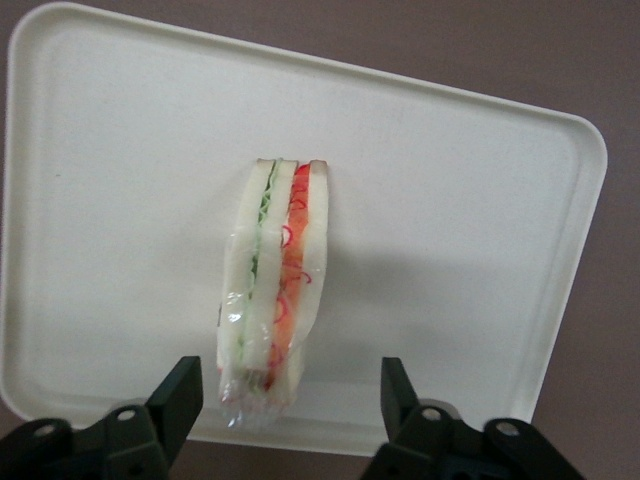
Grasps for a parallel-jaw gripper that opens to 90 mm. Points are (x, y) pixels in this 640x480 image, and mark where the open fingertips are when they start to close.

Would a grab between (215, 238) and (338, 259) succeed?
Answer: Yes

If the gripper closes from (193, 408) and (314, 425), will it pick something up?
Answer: No

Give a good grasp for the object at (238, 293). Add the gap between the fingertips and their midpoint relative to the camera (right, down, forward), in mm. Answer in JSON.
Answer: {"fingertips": [[205, 282], [336, 297]], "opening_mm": 72, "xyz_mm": [-28, 25, 214]}

